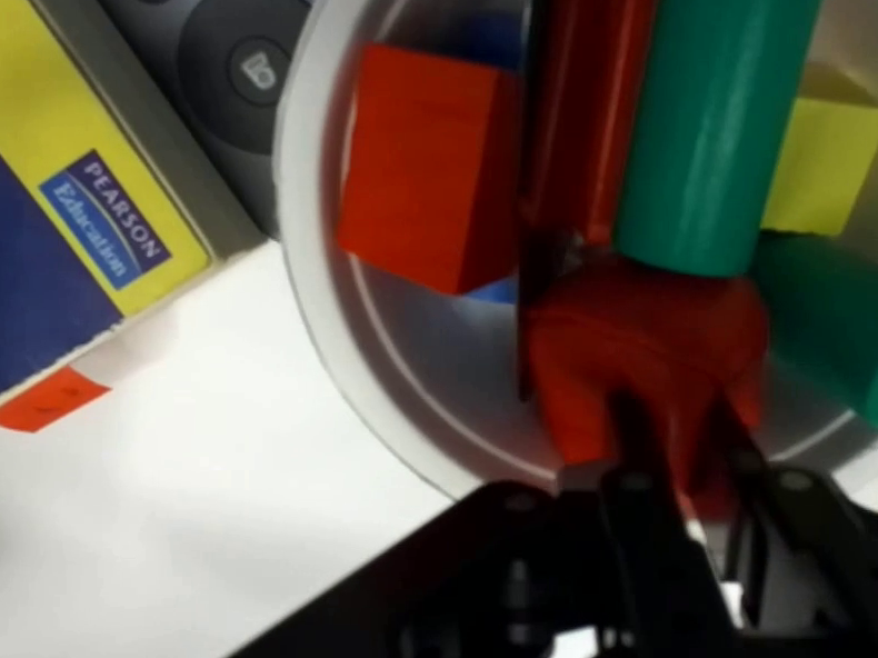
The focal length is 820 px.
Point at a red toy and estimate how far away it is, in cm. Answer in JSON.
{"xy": [429, 189], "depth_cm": 15.0}
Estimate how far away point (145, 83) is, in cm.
18.7
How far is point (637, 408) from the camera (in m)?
0.158
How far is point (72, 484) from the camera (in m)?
0.238
